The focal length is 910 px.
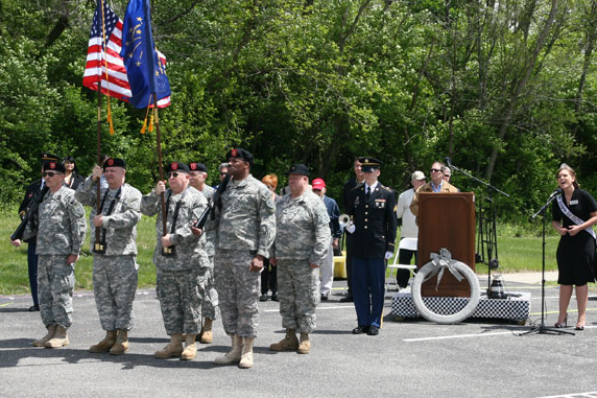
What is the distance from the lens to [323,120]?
34362 millimetres

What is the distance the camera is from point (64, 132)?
32219 millimetres

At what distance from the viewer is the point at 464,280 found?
1167 centimetres

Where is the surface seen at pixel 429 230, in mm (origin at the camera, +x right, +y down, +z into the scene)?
(1715, 410, 11870)

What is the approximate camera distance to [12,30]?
33.7 metres

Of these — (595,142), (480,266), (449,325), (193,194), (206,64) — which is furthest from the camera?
(595,142)

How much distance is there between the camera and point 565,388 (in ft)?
25.5

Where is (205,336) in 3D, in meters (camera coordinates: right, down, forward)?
(-1.01, 1.49, 9.85)

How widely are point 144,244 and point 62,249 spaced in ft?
34.1

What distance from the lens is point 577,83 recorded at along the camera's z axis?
39.1 meters

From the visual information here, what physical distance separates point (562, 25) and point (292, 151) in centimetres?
1123

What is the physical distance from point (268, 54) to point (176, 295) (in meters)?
24.1

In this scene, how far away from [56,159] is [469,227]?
5.26 meters

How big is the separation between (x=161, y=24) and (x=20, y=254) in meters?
17.4

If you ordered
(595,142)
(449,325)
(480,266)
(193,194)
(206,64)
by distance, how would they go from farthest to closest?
(595,142) → (206,64) → (480,266) → (449,325) → (193,194)

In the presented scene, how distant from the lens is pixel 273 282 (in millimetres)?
14241

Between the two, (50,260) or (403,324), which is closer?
(50,260)

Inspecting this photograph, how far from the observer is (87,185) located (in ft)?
30.1

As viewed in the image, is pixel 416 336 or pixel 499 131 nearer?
pixel 416 336

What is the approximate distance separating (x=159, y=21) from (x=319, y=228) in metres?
25.1

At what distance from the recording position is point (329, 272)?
14320 mm

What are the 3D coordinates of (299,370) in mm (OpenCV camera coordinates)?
(5, 1588, 8426)

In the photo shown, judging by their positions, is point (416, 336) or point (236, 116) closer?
point (416, 336)
